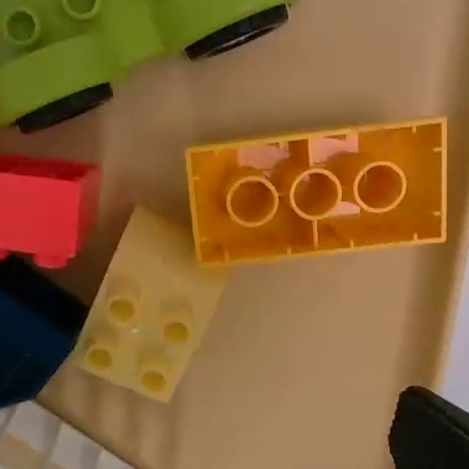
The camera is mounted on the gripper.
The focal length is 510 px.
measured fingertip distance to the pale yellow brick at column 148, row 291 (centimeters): 5.1
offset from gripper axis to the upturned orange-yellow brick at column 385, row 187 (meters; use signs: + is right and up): (+0.058, +0.026)
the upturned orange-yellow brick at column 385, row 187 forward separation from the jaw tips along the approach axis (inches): 2.2
